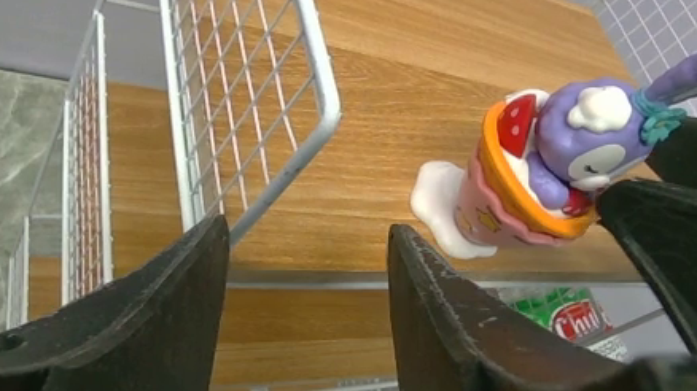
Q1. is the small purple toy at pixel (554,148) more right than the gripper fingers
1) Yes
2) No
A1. 1

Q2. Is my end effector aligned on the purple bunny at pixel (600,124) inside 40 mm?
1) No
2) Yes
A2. 1

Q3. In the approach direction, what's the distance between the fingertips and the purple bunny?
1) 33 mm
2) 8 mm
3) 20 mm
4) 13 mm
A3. 1

